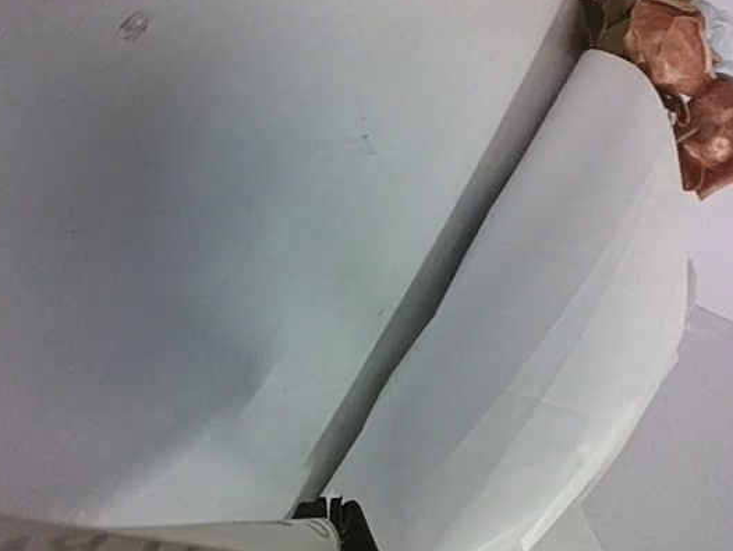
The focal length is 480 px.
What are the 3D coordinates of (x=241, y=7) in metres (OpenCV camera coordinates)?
(-0.021, -0.047, 0.072)

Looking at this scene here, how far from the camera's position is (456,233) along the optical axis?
176mm

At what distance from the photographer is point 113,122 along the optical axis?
0.063 meters

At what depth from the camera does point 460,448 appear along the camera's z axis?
0.139 metres

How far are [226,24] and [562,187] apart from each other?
5.11 inches

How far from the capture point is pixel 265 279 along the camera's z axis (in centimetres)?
10.4

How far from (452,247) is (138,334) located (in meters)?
0.124

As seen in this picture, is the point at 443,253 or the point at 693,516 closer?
the point at 443,253

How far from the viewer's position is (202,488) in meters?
0.113

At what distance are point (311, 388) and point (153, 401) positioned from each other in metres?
0.054

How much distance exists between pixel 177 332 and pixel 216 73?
5.0 cm

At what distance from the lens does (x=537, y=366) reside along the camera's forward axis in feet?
0.467

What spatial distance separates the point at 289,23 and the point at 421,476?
129mm

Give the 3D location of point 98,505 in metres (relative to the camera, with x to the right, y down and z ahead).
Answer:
(-0.059, 0.052, 0.085)

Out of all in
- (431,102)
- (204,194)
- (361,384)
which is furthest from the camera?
(361,384)

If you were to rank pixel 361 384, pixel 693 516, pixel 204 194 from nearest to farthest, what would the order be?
pixel 204 194
pixel 361 384
pixel 693 516

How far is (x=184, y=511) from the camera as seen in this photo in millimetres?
110

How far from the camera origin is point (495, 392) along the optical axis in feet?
0.464

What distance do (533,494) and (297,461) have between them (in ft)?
0.257

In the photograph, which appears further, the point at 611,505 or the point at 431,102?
the point at 611,505

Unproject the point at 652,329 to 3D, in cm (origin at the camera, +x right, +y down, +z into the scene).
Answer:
(10.4, 1.9, 15.0)

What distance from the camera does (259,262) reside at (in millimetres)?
100

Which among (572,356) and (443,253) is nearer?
(572,356)
